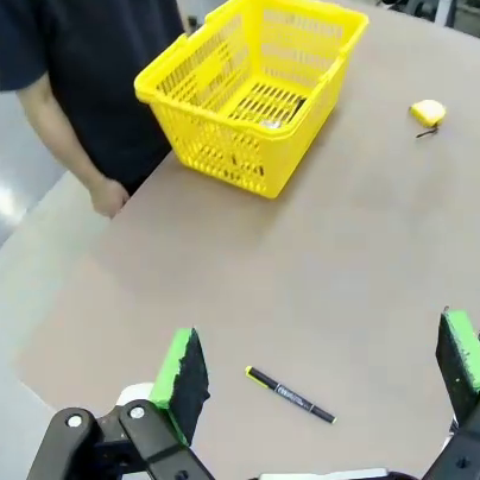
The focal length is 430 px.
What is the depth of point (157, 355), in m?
0.543
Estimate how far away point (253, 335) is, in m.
0.566
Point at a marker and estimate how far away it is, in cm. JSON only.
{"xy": [251, 372], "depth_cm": 52.8}
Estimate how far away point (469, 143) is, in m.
0.797
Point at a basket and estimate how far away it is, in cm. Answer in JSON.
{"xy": [240, 94], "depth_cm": 84.8}
